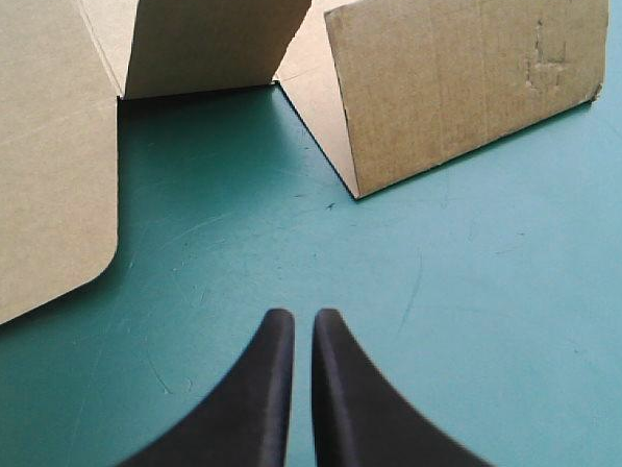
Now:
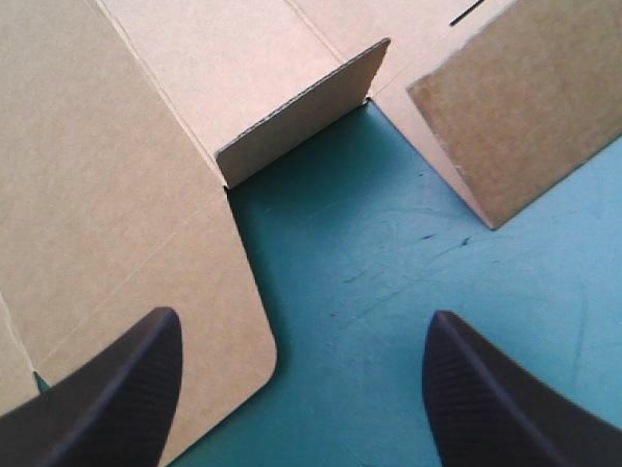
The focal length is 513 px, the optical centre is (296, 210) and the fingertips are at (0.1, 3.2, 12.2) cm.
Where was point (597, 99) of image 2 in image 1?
[460, 104]
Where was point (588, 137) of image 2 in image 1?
[447, 138]
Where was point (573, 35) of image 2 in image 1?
[453, 34]
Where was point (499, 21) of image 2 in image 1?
out of view
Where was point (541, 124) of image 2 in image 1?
[416, 104]
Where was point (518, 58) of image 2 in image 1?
[412, 31]
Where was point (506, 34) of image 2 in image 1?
[408, 5]
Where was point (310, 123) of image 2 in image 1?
[226, 56]
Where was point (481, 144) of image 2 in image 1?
[369, 96]
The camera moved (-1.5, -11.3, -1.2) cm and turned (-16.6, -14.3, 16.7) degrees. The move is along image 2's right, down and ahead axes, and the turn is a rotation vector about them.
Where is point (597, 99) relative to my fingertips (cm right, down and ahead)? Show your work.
In image 1: (460, 104)
Lens distortion: small
With the camera's turn undone = (460, 104) rotated by (16.6, 14.3, -16.7) degrees = (576, -169)
Parallax in y = -169 − 99 = -268 px
Pixels from centre = -169 − 210 = -379 px
Depth = (focal length × move down − pixels from centre × move ahead) / parallax = (513 × (-11.3) − (-379) × (-1.2)) / (-268) = (-5796.9 − 454.8) / (-268) = -6251.7 / (-268) = 23.3 cm
Right of the camera ≈ 13.4 cm
Down from the camera ≈ -5.0 cm
From the fingertips = (right, down, depth) − fingertips = (13.4, -5.0, 23.3) − (0.1, 3.2, 12.2) = (13.3, -8.2, 11.1) cm
Between the fingers? no
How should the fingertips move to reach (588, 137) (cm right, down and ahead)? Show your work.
In image 1: (447, 138)
Lens distortion: small
With the camera's turn undone = (447, 138) rotated by (16.6, 14.3, -16.7) degrees = (566, -116)
Parallax in y = -116 − 137 = -253 px
Pixels from centre = -116 − 210 = -326 px
Depth = (focal length × move down − pixels from centre × move ahead) / parallax = (513 × (-11.3) − (-326) × (-1.2)) / (-253) = (-5796.9 − 391.2) / (-253) = -6188.1 / (-253) = 24.5 cm
Right of the camera ≈ 13.7 cm
Down from the camera ≈ -3.5 cm
From the fingertips = (right, down, depth) − fingertips = (13.7, -3.5, 24.5) − (0.1, 3.2, 12.2) = (13.6, -6.7, 12.3) cm
Between the fingers? no
